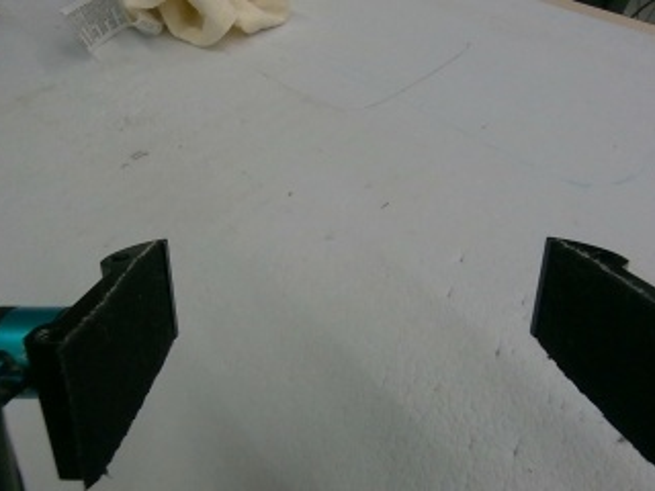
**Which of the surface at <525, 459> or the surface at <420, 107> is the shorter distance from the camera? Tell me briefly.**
the surface at <525, 459>

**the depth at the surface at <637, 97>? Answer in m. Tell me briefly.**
Roughly 0.274 metres.

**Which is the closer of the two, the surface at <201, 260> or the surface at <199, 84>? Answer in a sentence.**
I'd say the surface at <201, 260>.

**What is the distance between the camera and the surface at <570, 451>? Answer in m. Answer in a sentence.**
I'd estimate 0.137 metres.

